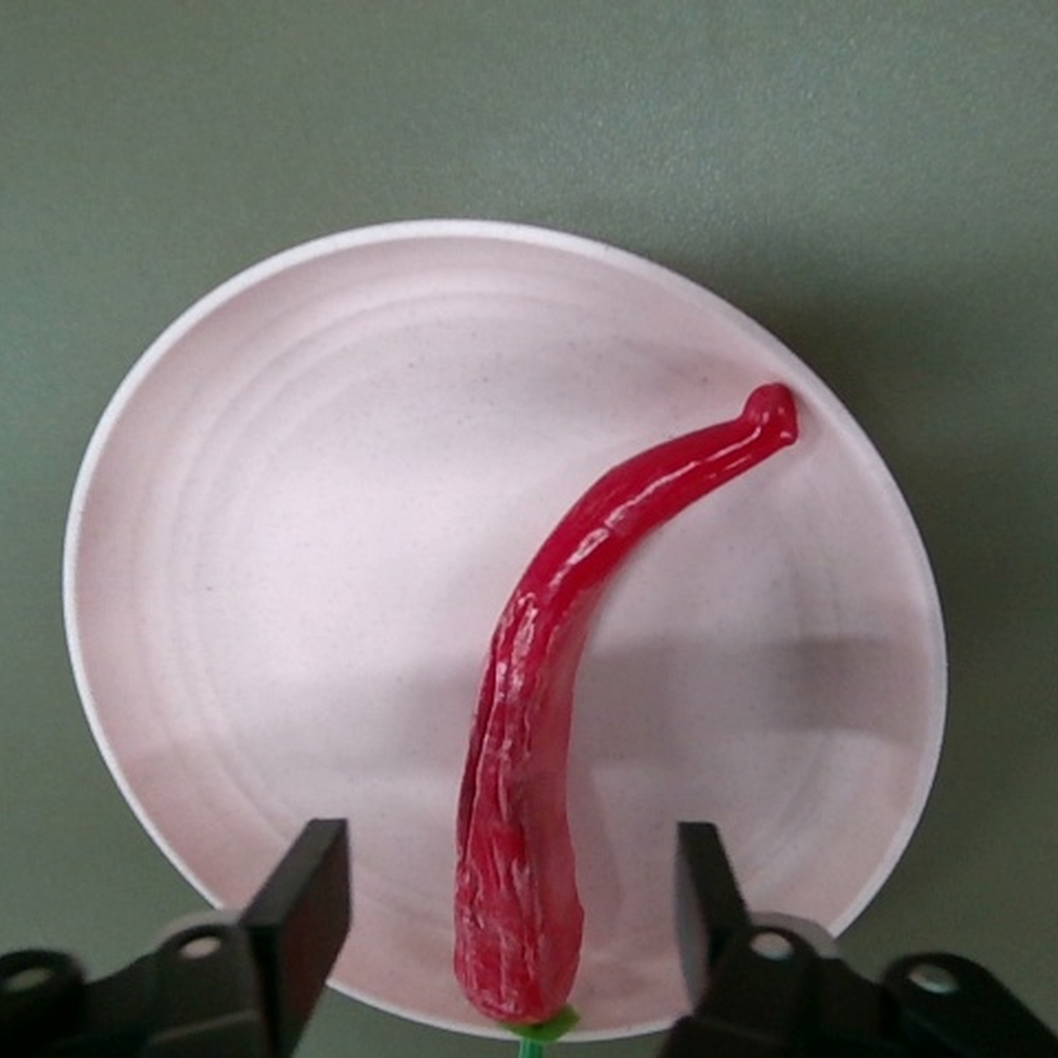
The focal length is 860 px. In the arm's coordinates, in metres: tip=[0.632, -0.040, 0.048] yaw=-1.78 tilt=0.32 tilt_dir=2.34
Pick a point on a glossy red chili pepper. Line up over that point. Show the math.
Glossy red chili pepper: at (558, 686)
Going straight down, the gripper lands at: (541, 772)
Gap right in the image ≈ 0.003 m
Gap up in the image ≈ 0.018 m
Image right, in the arm's axes = (cos(yaw), sin(yaw)) = (cos(-1.78), sin(-1.78)) = (-0.208, -0.978)
Image up, in the arm's axes = (-sin(yaw), cos(yaw)) = (0.978, -0.208)
Move = gap right × image right + gap up × image up = 0.003 × (-0.208, -0.978) + 0.018 × (0.978, -0.208) = (0.017, -0.007) m
New position = tip + move = (0.632, -0.040) + (0.017, -0.007) = (0.649, -0.047) m
Distance to move = √(0.017² + (-0.007)²) = 0.018 m
Lined up before the move (within 0.02 m)? 0.018 < 0.02, so yes
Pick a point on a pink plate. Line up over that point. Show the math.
Pink plate: at (252, 554)
Going straight down, the gripper lands at: (541, 772)
Gap right in the image ≈ -0.071 m
Gap up in the image ≈ 0.043 m
Image right, in the arm's axes = (cos(yaw), sin(yaw)) = (cos(-1.78), sin(-1.78)) = (-0.208, -0.978)
Image up, in the arm's axes = (-sin(yaw), cos(yaw)) = (0.978, -0.208)
Move = gap right × image right + gap up × image up = -0.071 × (-0.208, -0.978) + 0.043 × (0.978, -0.208) = (0.057, 0.060) m
New position = tip + move = (0.632, -0.040) + (0.057, 0.060) = (0.689, 0.020) m
Distance to move = √(0.057² + 0.060²) = 0.083 m
Lined up before the move (within 0.02 m)? 0.083 ≥ 0.02, so no
